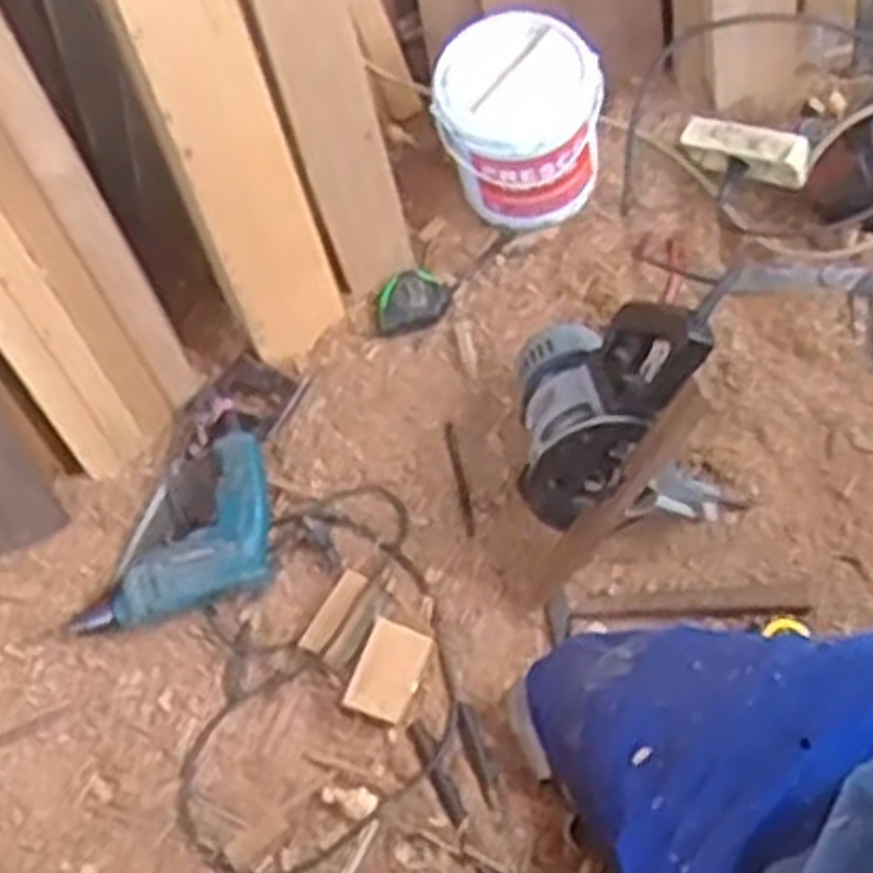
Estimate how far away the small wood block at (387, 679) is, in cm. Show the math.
Edge pixels: (405, 625), (368, 720)
Physical size ≈ 10.5 cm
Size in pixels = sqrt((405 - 368)^2 + (720 - 625)^2) = 102 px
Focal length ≈ 1260 px
Depth = focal length * physical size / size in pixels = 1260 * 10.5 / 102 = 129.7 cm
